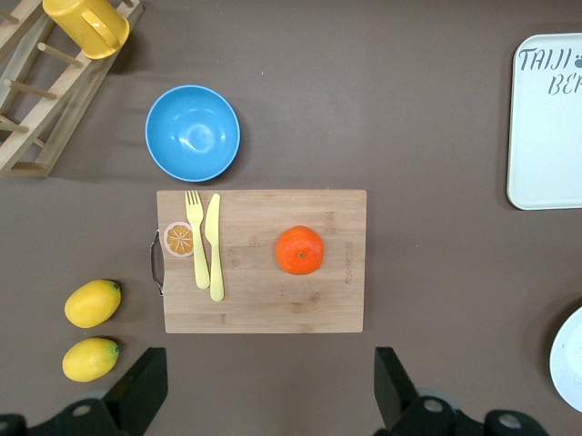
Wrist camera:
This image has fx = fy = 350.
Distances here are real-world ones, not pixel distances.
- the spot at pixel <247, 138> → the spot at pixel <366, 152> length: 19 cm
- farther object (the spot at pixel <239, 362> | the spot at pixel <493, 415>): the spot at pixel <239, 362>
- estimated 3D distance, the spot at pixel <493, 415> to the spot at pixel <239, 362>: 56 cm
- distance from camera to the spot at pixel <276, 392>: 61 cm
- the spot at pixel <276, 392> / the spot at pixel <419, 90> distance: 55 cm
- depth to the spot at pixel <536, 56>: 53 cm
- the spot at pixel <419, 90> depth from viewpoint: 54 cm
